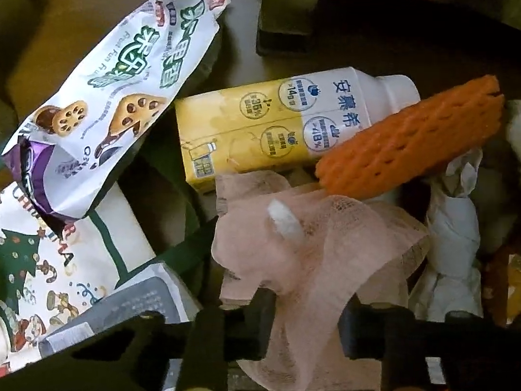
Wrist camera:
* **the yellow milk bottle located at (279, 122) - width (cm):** 4.3
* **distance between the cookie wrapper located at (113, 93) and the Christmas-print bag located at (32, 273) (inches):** 5.3
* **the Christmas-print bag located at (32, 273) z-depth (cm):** 19.1
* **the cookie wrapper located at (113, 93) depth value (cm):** 17.6
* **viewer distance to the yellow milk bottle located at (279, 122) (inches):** 6.7
